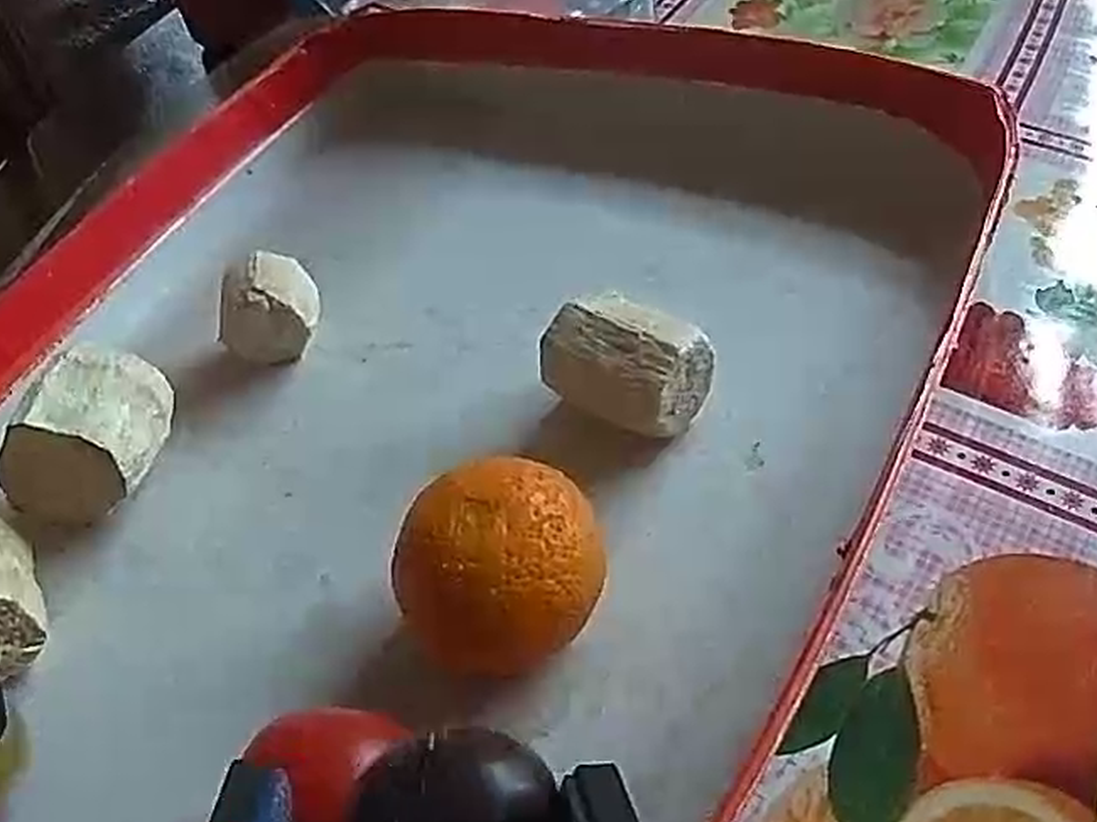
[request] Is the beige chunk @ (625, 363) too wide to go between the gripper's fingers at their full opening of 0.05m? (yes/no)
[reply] no
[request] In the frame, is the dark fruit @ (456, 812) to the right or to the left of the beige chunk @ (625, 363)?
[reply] left
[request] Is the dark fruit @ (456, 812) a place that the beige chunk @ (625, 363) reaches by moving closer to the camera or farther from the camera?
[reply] closer
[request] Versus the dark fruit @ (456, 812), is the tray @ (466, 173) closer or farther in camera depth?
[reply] farther
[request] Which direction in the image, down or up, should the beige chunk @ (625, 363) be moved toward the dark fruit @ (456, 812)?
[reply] down
